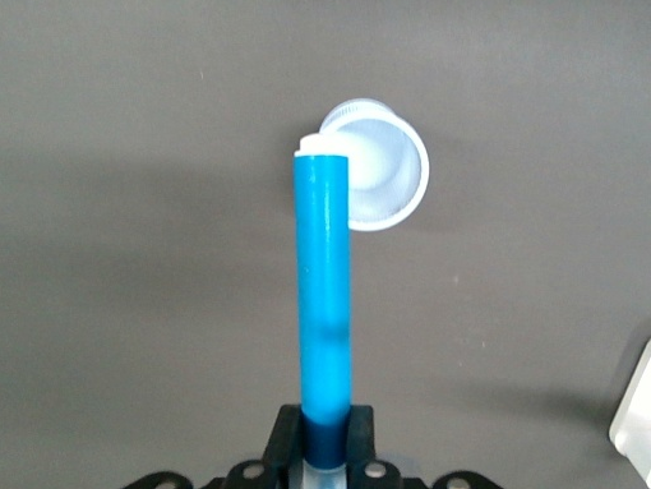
Query: depth from camera for the blue marker
Result: 5.4 inches.
Query: Depth estimate for the point at column 623, row 165, please.
Result: 18.1 inches.
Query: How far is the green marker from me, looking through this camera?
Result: There isn't a green marker in this view.
Query: Check if the point at column 405, row 187 is closer to camera than the point at column 102, row 429. (yes/no)
Result: yes
